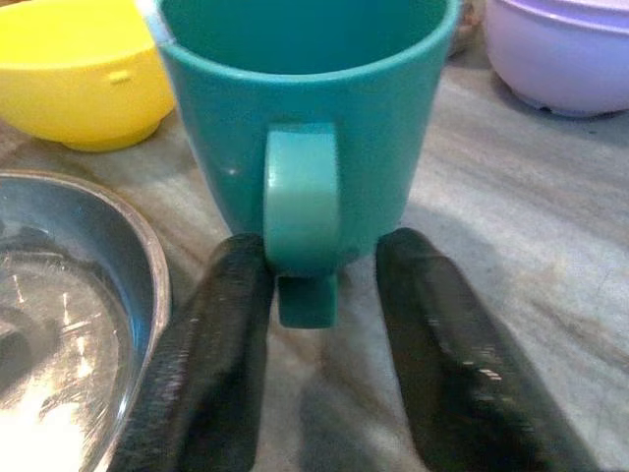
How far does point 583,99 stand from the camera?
230 millimetres

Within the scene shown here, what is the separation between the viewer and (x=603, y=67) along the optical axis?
0.208 m

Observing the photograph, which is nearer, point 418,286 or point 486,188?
point 418,286

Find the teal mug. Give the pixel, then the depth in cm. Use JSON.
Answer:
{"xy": [303, 222], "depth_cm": 8.2}

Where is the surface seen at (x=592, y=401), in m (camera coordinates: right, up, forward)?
(0.089, -0.054, 0.126)

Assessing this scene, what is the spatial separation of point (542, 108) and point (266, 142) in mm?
245

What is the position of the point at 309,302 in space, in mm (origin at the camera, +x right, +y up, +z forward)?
(-1, -19, 109)

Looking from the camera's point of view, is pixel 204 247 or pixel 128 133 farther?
pixel 128 133

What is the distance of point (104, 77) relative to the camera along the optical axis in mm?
177

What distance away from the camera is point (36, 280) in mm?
152

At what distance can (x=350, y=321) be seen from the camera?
5.74 inches

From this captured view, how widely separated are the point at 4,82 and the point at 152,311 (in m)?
0.139

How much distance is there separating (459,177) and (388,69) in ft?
0.448

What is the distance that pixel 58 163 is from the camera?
20.9 cm

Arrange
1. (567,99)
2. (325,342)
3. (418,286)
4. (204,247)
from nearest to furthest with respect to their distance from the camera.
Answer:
(418,286)
(325,342)
(204,247)
(567,99)

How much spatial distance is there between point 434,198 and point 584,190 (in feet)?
0.263

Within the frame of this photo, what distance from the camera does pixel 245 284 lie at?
0.077 metres

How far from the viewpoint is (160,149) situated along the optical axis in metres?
0.221
